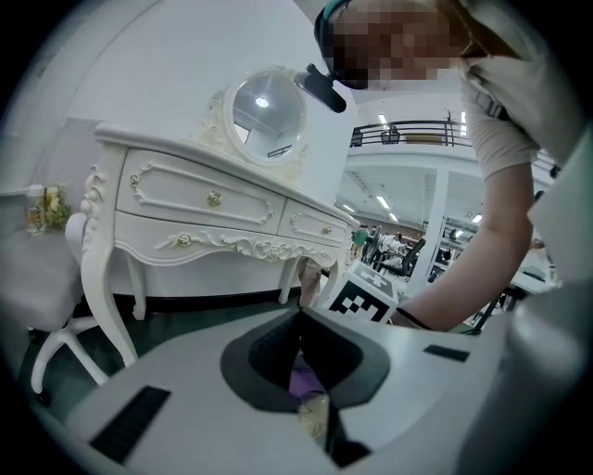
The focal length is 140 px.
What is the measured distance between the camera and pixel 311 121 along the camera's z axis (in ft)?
2.59

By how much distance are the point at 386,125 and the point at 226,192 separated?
4196mm

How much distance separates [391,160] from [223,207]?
10.941ft

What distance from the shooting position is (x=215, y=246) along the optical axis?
0.30 m

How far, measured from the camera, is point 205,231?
0.900 feet

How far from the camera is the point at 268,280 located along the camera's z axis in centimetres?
100.2

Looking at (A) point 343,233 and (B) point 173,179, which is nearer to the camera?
(B) point 173,179

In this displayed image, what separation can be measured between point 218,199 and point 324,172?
37.48 inches

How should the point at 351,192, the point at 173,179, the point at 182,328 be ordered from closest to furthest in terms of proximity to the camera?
the point at 173,179 → the point at 182,328 → the point at 351,192

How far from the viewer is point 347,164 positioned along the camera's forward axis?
309.7 cm

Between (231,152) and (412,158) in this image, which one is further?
(412,158)

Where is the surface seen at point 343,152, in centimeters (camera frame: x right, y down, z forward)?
(42.1, -77.0, 111.4)

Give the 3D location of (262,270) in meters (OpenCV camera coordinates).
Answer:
(-0.237, 0.229, 0.947)

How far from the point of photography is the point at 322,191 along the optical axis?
1.06 meters

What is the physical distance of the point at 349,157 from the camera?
3.07 meters

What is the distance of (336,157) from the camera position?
42.21 inches

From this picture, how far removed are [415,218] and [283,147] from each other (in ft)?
19.64

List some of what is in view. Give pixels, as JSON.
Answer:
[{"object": "round mirror", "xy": [263, 115]}]
